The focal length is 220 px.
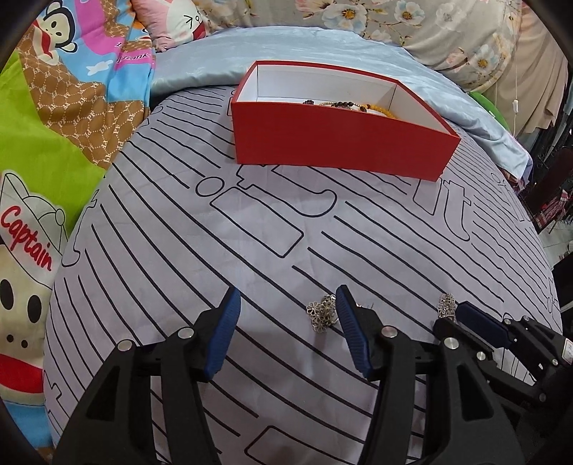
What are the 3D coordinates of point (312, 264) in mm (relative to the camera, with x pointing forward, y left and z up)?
(152, -18, -22)

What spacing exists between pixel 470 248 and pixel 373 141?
0.485 feet

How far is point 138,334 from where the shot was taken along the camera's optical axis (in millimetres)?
111

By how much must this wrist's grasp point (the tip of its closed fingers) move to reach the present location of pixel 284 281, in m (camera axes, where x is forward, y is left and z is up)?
(0.013, 0.001, 0.002)

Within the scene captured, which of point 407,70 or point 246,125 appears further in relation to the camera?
point 407,70

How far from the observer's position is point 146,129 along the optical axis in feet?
0.792

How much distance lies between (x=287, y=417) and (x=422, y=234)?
18.0 cm

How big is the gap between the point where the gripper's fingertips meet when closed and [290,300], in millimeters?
11

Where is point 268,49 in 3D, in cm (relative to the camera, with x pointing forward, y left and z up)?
(41.6, 4.6, 46.6)

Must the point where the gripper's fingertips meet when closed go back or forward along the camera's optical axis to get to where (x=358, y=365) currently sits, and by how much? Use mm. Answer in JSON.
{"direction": "back", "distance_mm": 61}

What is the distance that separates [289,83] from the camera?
28.2 cm

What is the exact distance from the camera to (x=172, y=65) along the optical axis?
34.1cm

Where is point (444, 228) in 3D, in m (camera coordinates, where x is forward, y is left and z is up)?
(0.178, -0.157, 0.003)

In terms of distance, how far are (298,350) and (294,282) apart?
0.148 ft

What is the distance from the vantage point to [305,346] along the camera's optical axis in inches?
4.75

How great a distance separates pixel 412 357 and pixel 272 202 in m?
0.148

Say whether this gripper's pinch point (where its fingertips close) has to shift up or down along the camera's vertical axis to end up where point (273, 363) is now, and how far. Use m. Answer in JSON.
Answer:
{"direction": "down", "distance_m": 0.043}

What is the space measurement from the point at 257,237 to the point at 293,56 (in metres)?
0.448

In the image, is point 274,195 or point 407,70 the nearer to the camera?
point 274,195

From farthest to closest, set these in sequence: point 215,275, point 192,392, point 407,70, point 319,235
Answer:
point 407,70 → point 319,235 → point 215,275 → point 192,392

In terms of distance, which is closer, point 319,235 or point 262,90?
point 319,235

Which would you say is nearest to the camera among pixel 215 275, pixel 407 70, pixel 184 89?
pixel 215 275

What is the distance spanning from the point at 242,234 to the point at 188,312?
68mm

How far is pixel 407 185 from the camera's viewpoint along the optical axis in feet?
0.666

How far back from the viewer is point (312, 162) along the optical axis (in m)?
0.202

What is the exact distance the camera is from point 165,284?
13.3 cm

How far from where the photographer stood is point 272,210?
174 mm
